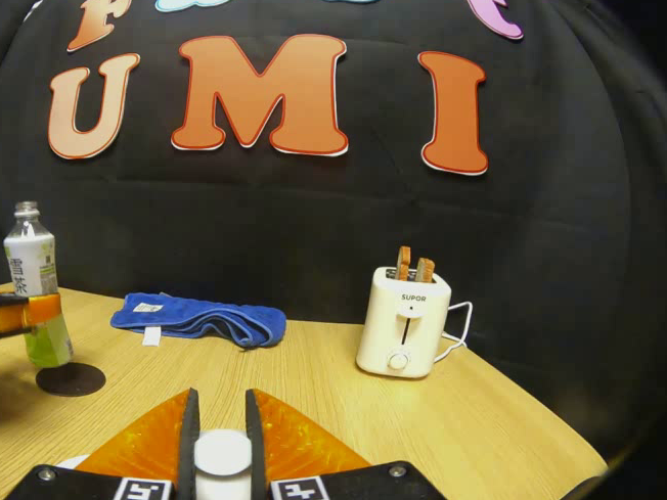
Prompt: Depth-wise, how much farther is the spot at pixel (45, 137) than the white teacup lid near (223, 460), in centimeters?
Response: 49.5

Prompt: Find the depth of the coaster near (69, 377). [centimeters]
Response: 30.1

Prompt: Does the spot at pixel (449, 322) sit beyond the 40 cm mark from the camera? Write 1 for yes and 0 for no.
Response: 1

Prompt: I'd like to know the distance between the white teacup lid near (223, 460) and the spot at pixel (381, 473). [centimeters]
Response: 5.5

Prompt: How far away does the spot at pixel (308, 86) sit from the point where this was shot, in centimeters?
Response: 61.8

Prompt: How far is the spot at pixel (101, 253) from me, looking through this camera, in centimeters?
Response: 64.8

Prompt: More than 3 cm between the camera and the spot at pixel (381, 473)? Write 1 for yes and 0 for no.
Response: 1

